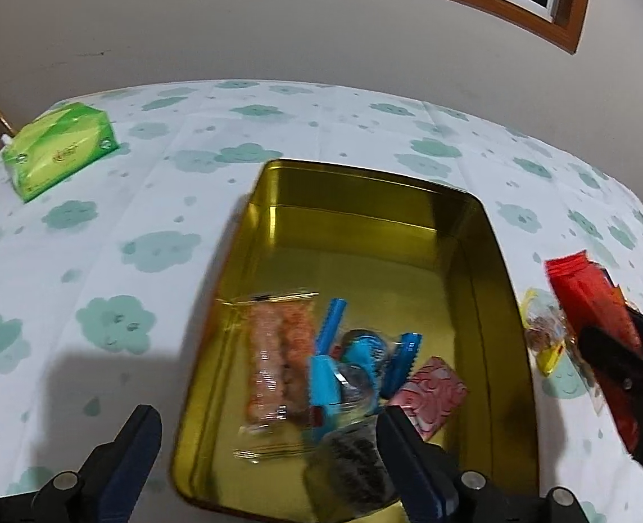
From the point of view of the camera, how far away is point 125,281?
0.743 ft

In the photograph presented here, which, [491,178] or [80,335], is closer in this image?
[80,335]

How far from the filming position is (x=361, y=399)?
0.15 metres

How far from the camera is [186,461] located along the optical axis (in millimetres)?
124

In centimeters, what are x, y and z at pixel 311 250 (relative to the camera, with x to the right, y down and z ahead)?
(-0.7, -0.9, 26.3)

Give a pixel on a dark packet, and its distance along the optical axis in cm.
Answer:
(349, 466), 11.2 cm

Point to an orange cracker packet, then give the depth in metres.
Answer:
(276, 353), 0.180 metres

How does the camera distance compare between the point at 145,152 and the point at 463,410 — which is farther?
the point at 145,152

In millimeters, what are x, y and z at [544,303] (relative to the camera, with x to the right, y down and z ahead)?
(201, 27, 263)

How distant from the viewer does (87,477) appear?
0.185ft

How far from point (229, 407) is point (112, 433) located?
0.241ft

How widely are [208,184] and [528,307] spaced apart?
11.58 inches

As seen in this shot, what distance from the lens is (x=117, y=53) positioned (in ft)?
3.15

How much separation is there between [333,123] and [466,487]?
42.4 cm

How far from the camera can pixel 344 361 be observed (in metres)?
0.18

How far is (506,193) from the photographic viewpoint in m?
0.37

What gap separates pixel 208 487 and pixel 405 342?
137 mm

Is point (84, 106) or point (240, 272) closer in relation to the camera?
point (240, 272)

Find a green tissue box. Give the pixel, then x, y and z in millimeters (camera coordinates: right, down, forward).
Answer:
[60, 150], at (-278, -139, 292)

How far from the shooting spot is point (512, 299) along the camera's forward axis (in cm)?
19.2

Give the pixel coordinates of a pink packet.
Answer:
(430,397)
